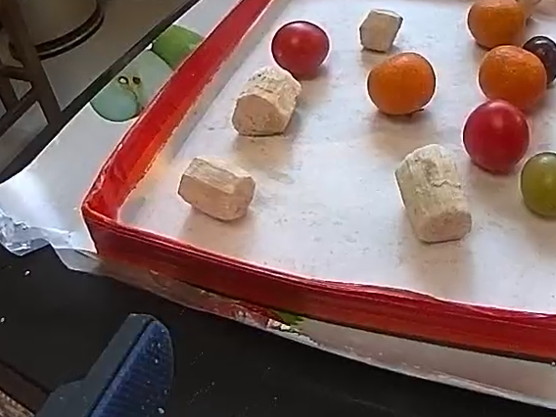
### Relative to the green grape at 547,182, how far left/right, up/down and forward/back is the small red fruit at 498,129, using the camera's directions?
left: 1.8 cm, up: 2.3 cm, forward: 1.6 cm

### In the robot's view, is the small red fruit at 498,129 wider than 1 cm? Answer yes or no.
yes

